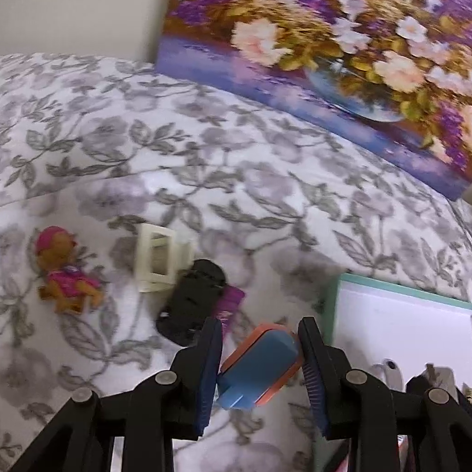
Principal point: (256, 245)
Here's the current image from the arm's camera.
Determine the vector, in cm, from the camera's origin to the black toy car, with components along x right, y down, z forward.
Answer:
(-5.0, 3.7, 21.4)
